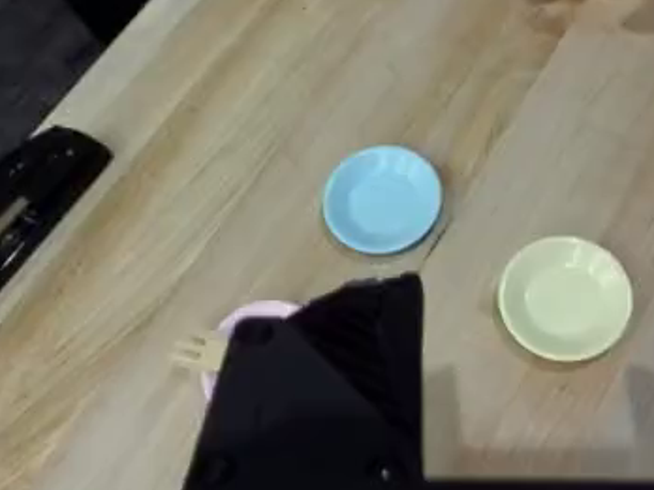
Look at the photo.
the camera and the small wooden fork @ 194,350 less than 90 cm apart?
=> yep
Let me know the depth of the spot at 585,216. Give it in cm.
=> Maybe 42.4 cm.
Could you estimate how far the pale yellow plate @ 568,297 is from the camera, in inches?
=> 15.8 in, roughly.
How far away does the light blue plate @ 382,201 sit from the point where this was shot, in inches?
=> Roughly 18.1 in from the viewpoint.
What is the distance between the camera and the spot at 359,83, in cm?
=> About 50.7 cm from the camera.
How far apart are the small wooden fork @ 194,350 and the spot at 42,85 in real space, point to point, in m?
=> It comes to 1.519 m.
